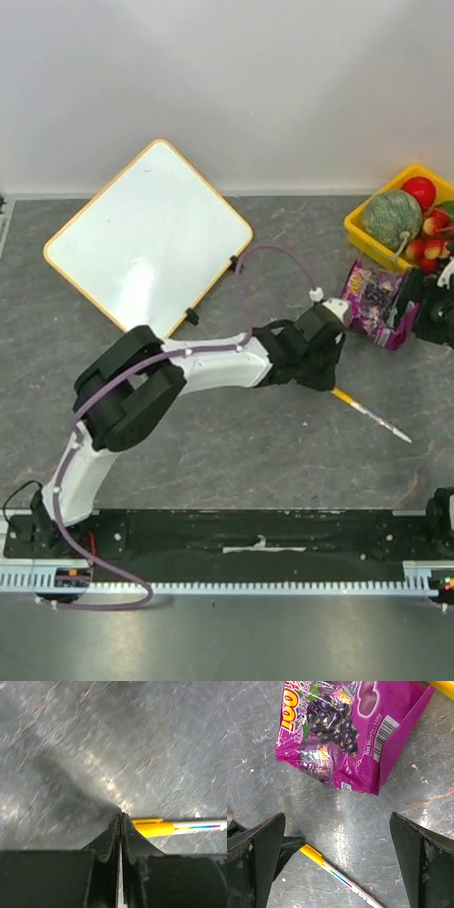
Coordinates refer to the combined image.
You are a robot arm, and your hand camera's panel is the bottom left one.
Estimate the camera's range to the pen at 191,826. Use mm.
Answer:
The estimated depth of the pen at 191,826 from the camera is 169 mm.
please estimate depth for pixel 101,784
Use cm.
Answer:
Relative to the camera, pixel 101,784 sits at a depth of 14.2 cm.
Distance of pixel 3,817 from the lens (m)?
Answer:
Looking through the camera, pixel 3,817 is about 0.127 m away.
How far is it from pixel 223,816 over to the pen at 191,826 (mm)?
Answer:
distance from pixel 223,816 to the pen at 191,826 is roughly 50 mm
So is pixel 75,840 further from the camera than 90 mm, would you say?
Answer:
Yes
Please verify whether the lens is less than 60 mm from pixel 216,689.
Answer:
No
